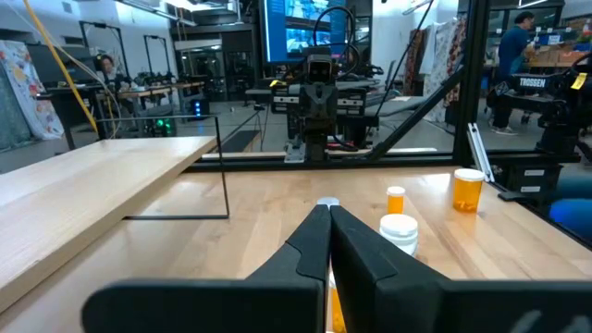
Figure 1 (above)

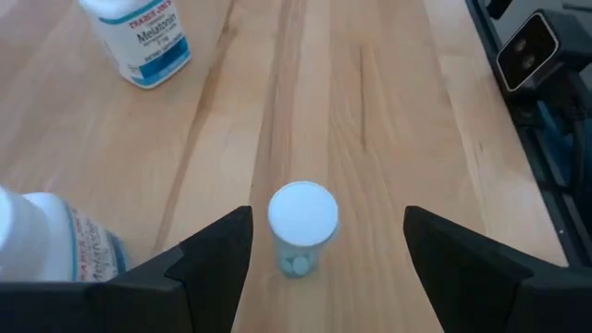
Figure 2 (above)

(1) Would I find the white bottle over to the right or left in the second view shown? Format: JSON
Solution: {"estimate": "left"}
